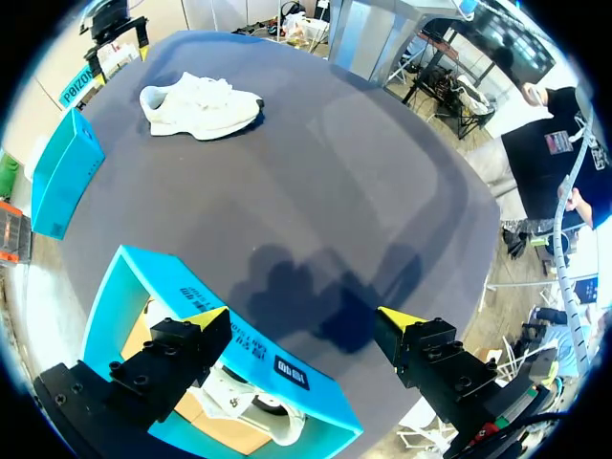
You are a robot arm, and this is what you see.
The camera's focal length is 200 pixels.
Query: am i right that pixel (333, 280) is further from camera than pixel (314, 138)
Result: no
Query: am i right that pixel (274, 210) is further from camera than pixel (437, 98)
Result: no
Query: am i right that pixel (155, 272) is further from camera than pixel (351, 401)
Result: no
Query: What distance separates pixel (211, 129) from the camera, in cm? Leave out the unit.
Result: 32.8
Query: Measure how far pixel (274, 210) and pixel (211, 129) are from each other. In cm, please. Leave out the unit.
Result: 21.1
